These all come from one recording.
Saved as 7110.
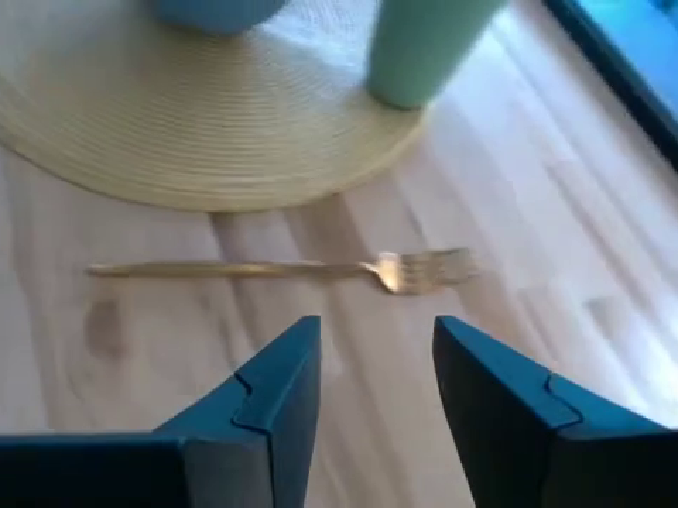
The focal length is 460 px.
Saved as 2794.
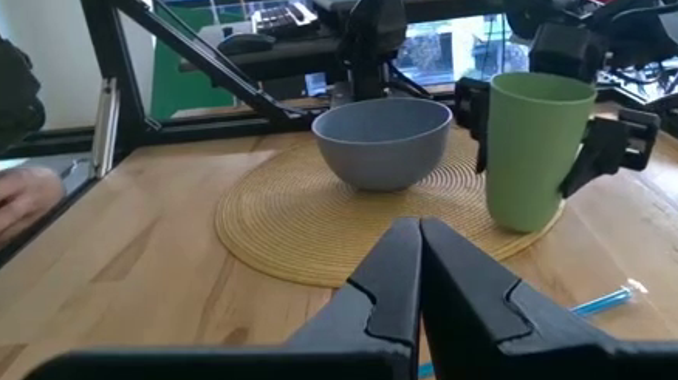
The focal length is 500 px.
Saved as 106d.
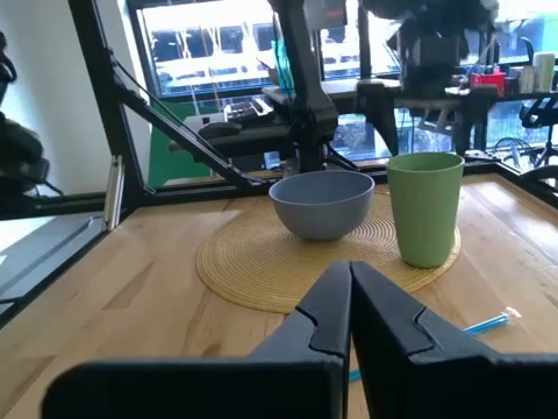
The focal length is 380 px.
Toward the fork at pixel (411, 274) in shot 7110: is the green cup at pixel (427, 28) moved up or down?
down
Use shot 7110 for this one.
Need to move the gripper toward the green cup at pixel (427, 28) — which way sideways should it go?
right
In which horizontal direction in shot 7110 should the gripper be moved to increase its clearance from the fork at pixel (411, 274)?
left
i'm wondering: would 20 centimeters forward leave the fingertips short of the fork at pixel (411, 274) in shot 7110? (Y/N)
N
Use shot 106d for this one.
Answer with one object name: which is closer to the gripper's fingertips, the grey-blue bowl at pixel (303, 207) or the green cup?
the green cup
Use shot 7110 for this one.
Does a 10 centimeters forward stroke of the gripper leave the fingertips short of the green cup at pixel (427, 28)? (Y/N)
Y
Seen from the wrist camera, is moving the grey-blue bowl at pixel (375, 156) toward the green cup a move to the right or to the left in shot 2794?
right
